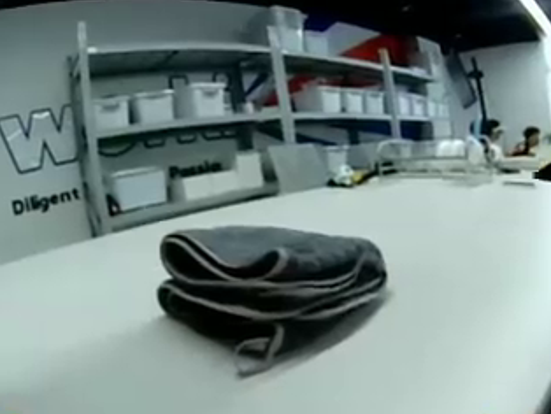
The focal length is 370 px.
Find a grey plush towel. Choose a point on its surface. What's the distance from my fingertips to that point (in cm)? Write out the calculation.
Where the fingertips would meet: at (244, 406), depth ≈ 12.4 cm
Grey plush towel: at (262, 290), depth ≈ 28.3 cm
Forward = object depth - fingertip depth = 28.3 - 12.4 = 15.9 cm
Right of the fingertips ≈ 1.1 cm
Down from the fingertips ≈ -3.0 cm
Total distance = √(forward² + right² + down²) = √(15.9² + 1.1² + (-3.0)²) = 16.2 cm
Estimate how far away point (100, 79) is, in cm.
250.3
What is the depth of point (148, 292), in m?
0.501
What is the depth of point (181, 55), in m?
2.443
